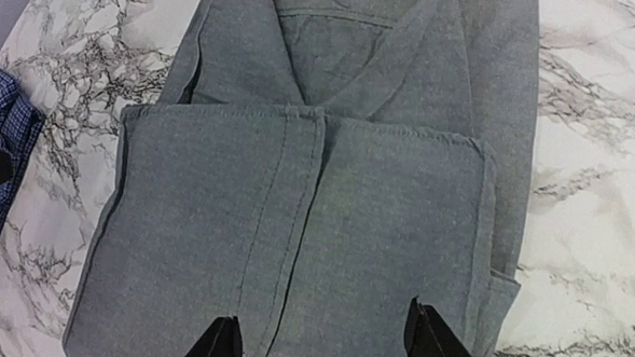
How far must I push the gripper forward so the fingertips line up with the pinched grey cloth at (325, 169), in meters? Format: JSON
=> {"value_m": 0.107}
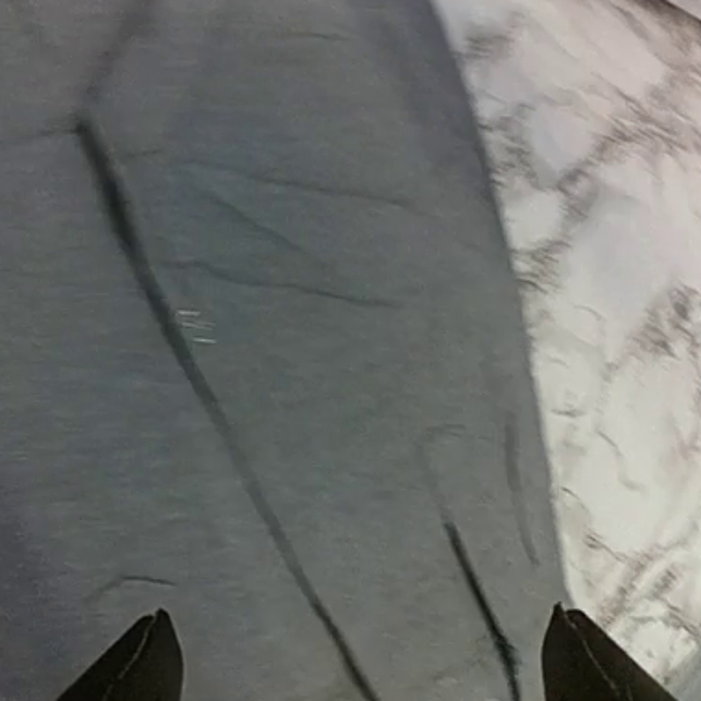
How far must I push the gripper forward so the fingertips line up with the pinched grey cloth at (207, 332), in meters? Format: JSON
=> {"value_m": 0.130}
